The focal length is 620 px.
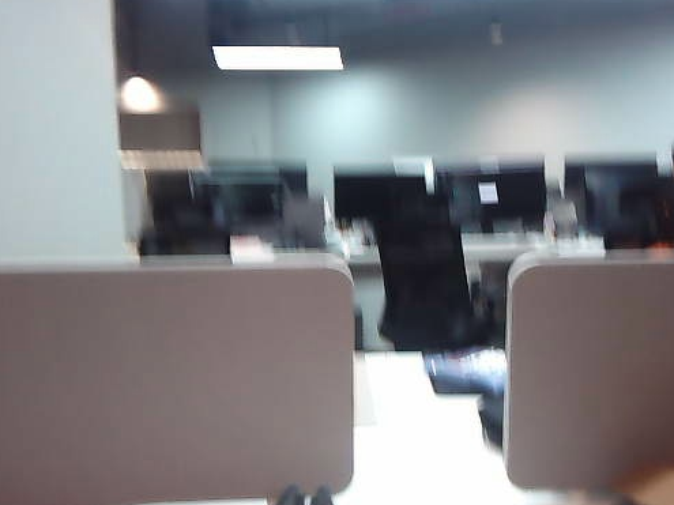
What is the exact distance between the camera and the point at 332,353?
30.78 inches

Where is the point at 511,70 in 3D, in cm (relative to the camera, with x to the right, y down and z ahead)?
(142.6, -149.1, 506.3)

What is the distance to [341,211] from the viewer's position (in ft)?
14.362

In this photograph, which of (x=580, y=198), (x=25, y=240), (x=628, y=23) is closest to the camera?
(x=25, y=240)

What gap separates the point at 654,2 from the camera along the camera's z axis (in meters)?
4.710

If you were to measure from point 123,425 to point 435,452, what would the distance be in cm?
48.6

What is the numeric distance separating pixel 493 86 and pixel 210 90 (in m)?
2.542

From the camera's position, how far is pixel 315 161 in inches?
220.73

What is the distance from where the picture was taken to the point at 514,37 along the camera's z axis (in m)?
5.037

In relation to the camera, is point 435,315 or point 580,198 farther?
point 580,198

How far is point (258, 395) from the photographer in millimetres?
789

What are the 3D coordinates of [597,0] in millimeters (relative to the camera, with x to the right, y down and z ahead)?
(2022, -1957, 4809)

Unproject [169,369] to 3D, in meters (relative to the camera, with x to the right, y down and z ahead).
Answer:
(-0.209, 0.147, 0.783)

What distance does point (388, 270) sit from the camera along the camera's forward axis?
3104 millimetres

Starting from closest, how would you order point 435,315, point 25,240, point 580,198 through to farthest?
point 25,240, point 435,315, point 580,198

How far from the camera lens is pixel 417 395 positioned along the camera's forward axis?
1261mm

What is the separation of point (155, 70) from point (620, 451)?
5740 mm

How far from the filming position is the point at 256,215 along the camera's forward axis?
4552 mm

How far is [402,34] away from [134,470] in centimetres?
503.7

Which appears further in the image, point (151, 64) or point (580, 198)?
point (151, 64)

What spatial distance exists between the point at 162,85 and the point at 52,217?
12.103 feet

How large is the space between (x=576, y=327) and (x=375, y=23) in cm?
501.8

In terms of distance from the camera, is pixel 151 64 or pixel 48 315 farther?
pixel 151 64
